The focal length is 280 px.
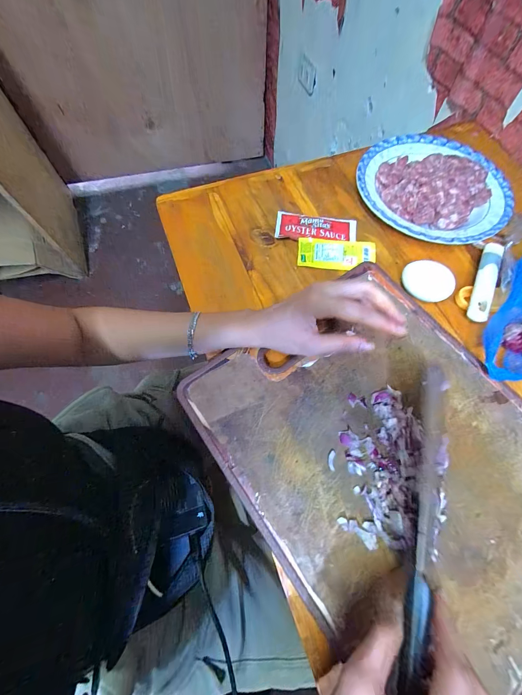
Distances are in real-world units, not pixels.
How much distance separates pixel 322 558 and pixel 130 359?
27.8cm

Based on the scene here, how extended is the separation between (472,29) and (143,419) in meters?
0.83

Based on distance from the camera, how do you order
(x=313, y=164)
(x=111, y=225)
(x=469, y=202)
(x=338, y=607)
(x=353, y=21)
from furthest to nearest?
(x=111, y=225) > (x=353, y=21) > (x=313, y=164) > (x=469, y=202) > (x=338, y=607)

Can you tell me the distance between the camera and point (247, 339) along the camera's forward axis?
0.28 meters

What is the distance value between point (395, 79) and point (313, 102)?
389 mm

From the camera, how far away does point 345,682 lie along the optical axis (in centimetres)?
16.6

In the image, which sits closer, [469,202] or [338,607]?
[338,607]

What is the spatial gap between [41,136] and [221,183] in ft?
4.31

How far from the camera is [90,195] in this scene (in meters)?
1.39

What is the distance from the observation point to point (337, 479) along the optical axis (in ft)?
0.87

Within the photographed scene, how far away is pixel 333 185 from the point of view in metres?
0.43

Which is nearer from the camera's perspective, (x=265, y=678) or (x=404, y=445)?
(x=404, y=445)

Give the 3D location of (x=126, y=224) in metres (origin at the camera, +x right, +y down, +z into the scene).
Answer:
(-0.658, -0.605, 1.354)

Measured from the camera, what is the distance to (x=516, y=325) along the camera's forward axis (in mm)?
326

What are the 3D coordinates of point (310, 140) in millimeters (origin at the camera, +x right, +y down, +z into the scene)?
(199, -827, 1090)

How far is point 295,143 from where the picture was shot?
1.17 metres

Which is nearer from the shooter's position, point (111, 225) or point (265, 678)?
point (265, 678)

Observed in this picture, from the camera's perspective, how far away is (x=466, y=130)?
0.47 metres

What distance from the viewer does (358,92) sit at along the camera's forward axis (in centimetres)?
80.0

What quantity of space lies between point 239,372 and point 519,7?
651 millimetres

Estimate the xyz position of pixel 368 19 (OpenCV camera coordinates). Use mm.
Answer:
(254, -769, 636)

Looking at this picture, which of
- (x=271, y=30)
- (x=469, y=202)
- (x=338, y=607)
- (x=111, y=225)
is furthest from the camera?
(x=111, y=225)

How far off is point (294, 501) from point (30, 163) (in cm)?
168.1
